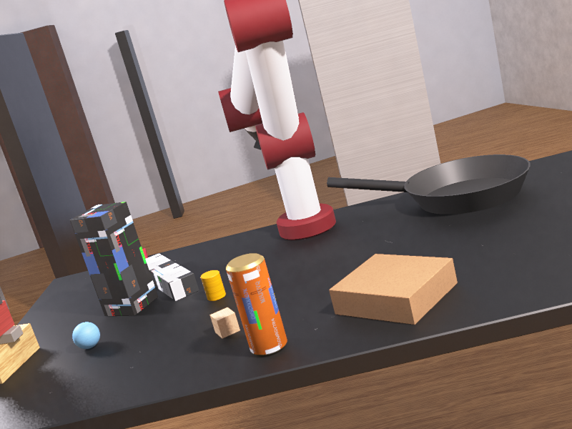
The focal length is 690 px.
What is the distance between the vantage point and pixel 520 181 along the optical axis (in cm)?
126.5

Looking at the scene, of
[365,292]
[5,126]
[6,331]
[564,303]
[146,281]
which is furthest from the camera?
[5,126]

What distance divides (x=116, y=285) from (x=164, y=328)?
0.138m

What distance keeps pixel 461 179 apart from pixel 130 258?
69.6 cm

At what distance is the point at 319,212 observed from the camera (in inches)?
54.22

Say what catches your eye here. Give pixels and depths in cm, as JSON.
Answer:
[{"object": "cube", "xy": [224, 322], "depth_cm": 102.5}, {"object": "cylinder", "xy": [213, 285], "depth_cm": 116.5}, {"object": "box", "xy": [114, 259], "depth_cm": 117.0}]

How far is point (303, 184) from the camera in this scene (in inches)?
53.16

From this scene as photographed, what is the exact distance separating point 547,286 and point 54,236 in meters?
2.218

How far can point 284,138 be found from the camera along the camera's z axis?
130.9 centimetres

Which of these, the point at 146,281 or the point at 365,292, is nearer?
the point at 365,292

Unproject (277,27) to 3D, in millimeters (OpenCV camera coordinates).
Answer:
(-15, -311, 1148)

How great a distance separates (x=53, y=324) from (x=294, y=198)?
50.8 cm

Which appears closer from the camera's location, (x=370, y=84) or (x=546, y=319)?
(x=546, y=319)

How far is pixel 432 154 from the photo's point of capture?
279.1 centimetres

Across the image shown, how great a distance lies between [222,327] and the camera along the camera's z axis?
3.363ft

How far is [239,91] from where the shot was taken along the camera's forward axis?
4.462ft

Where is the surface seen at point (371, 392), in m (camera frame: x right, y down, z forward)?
(0.232, 0.485, 1.878)

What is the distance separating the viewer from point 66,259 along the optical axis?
2.805m
